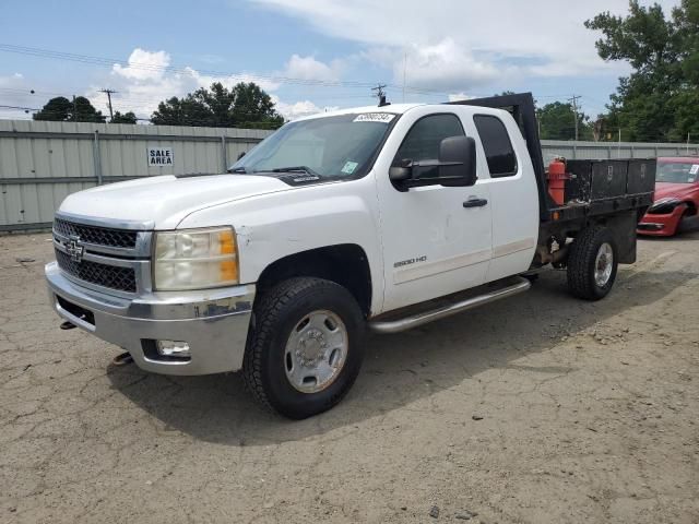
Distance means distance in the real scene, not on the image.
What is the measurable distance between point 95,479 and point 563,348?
364 centimetres

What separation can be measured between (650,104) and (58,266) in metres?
58.2

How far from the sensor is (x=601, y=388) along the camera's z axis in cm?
397

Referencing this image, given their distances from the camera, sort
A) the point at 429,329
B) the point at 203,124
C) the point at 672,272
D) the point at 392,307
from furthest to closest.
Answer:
the point at 203,124 → the point at 672,272 → the point at 429,329 → the point at 392,307

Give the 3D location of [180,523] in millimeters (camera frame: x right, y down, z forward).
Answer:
(-754, 1169, 2564)

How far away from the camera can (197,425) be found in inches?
138

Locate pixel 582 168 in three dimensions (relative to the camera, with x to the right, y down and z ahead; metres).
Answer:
(2.39, -0.96, 5.89)

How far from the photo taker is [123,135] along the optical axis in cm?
1302

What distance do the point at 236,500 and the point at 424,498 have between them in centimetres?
89

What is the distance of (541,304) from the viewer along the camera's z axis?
20.4 feet

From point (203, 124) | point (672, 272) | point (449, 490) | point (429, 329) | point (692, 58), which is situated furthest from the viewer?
point (203, 124)

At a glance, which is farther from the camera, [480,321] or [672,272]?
[672,272]

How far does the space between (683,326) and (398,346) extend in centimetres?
272

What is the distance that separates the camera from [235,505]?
8.82 feet

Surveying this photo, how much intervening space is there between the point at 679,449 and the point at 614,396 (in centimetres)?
69

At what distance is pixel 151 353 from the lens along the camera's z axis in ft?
10.3

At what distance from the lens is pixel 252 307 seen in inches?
127

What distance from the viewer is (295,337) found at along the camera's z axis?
340cm

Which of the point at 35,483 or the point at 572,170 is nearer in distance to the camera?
the point at 35,483

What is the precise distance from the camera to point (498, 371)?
14.1 feet

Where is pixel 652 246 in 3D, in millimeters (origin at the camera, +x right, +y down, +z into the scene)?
(5310, -277, 10055)

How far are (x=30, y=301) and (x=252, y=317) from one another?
4255 mm

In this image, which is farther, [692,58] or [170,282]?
[692,58]
